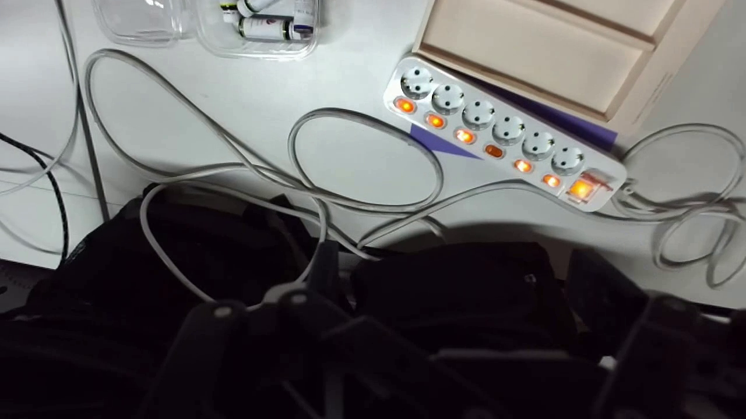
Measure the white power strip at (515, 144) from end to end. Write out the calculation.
True size ≈ 31.3 cm
Edge pixels: (391, 78), (612, 195)
Apparent size = √((612 - 391)² + (195 - 78)²) = 250 px
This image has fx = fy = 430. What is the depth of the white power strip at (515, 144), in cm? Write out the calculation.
Depth = focal length · true size / apparent size = 430 · 31.3 / 250 = 53.8 cm
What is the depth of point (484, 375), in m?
0.091
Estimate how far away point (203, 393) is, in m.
0.082
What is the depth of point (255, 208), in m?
0.667
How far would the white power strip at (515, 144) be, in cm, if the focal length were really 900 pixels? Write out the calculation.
Depth = focal length · true size / apparent size = 900 · 31.3 / 250 = 112.7 cm
